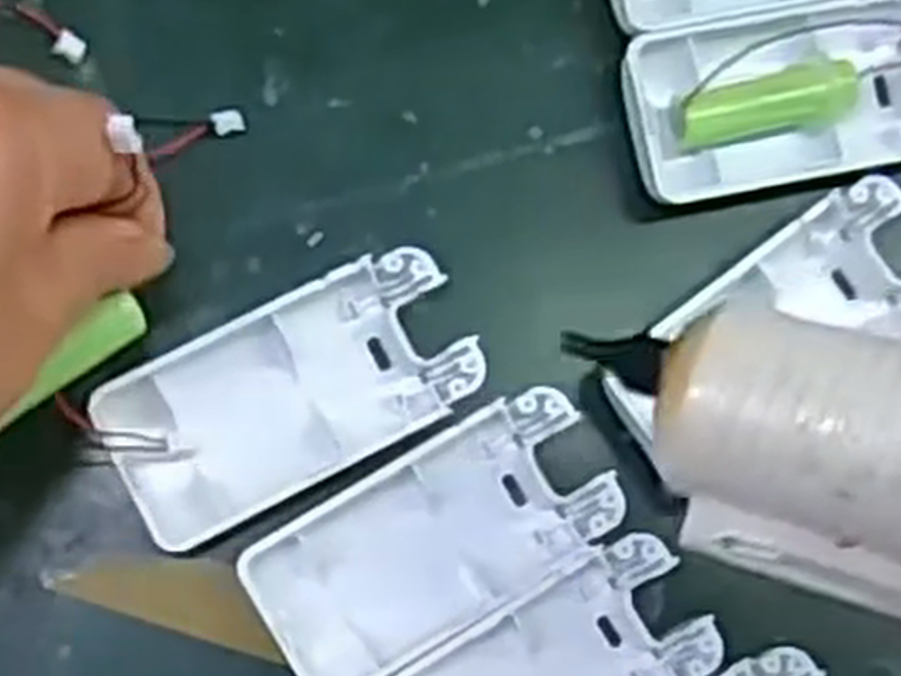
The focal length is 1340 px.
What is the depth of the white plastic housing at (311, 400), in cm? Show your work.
Opposite edges: (135, 511), (478, 340)
Physical size ≈ 9.8 cm
Size in pixels = √((478 - 135)² + (511 - 340)²) = 383 px
Depth = focal length · physical size / size in pixels = 1340 · 9.8 / 383 = 34.3 cm
